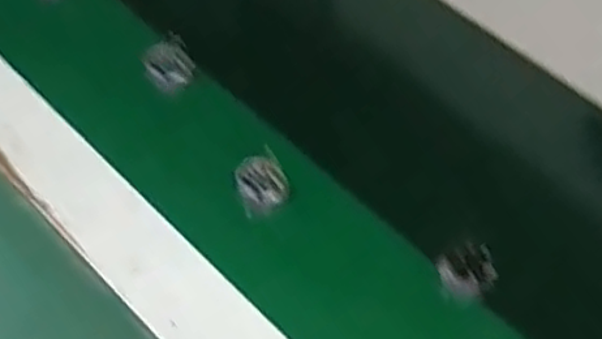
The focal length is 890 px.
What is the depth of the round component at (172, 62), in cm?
57.1
